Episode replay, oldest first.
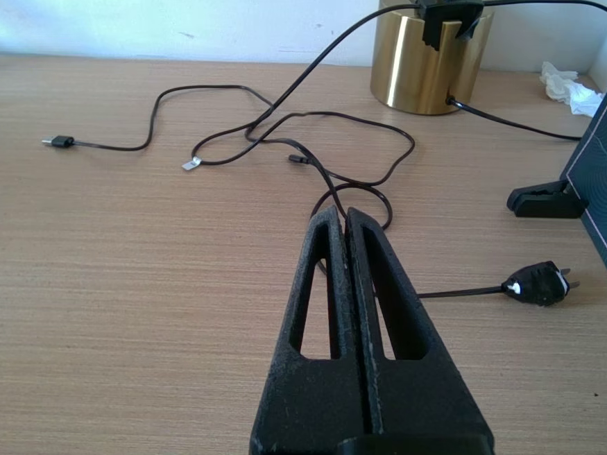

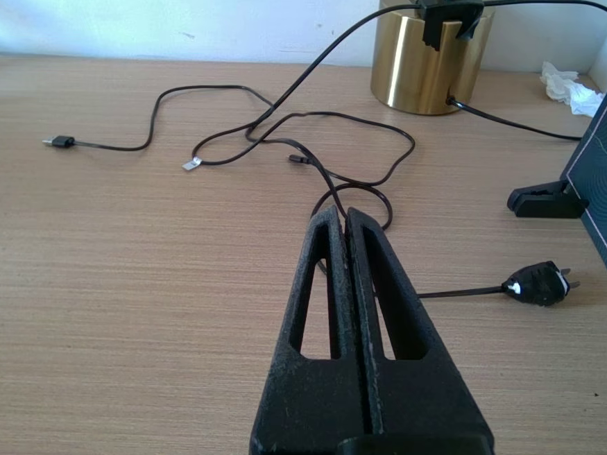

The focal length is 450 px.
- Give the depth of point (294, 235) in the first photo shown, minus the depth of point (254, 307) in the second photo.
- 5.1 centimetres
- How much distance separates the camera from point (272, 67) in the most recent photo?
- roughly 58.5 centimetres
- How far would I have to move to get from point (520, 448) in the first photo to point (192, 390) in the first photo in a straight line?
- roughly 20.1 centimetres
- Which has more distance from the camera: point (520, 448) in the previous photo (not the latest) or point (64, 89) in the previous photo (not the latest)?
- point (64, 89) in the previous photo (not the latest)
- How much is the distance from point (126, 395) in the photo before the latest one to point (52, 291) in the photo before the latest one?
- roughly 11.0 centimetres
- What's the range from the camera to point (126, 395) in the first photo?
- roughly 28.0 centimetres
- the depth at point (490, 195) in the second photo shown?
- roughly 42.0 centimetres
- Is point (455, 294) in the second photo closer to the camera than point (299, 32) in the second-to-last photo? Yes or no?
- yes
